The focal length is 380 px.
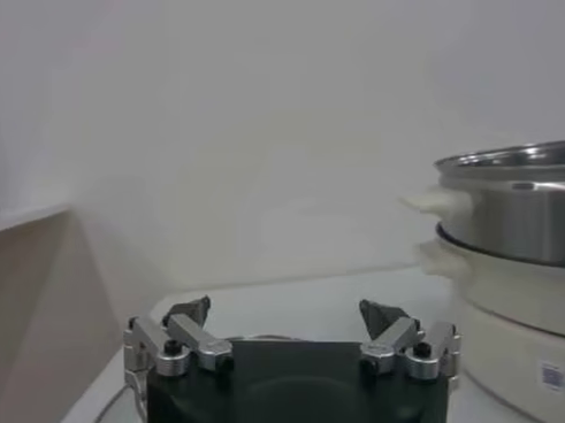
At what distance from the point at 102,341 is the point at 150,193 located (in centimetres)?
34.7

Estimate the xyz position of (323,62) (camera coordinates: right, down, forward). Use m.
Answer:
(0.074, -0.268, 0.685)

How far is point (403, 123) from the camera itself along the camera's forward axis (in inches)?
27.35

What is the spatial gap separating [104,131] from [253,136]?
0.29m

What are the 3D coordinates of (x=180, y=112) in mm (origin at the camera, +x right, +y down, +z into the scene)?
(-194, -187, 709)

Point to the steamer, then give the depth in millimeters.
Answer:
[547,212], 276 millimeters

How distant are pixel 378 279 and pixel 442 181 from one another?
33.2cm

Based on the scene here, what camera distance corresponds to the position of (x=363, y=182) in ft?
2.34

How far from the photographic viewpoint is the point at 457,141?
696 millimetres

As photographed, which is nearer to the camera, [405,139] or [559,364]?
[559,364]

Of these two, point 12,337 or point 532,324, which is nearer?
point 532,324

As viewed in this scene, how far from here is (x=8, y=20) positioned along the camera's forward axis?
69.9 centimetres

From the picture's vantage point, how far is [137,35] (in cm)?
69.2

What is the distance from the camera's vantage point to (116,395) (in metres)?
0.45

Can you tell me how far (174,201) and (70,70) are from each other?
316 mm

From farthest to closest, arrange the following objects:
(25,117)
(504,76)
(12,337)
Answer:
(12,337) > (25,117) > (504,76)

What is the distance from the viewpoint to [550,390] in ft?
1.01

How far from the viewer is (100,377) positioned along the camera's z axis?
0.49 m
